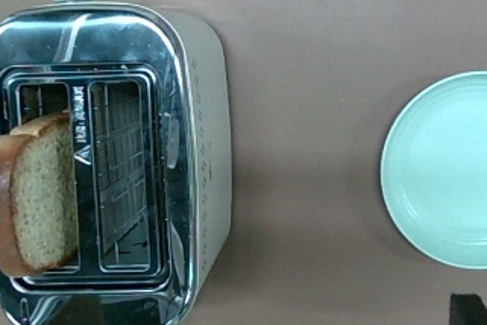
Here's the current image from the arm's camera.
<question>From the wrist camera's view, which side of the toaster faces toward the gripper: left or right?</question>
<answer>right</answer>
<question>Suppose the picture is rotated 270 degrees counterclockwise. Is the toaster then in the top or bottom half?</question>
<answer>top</answer>
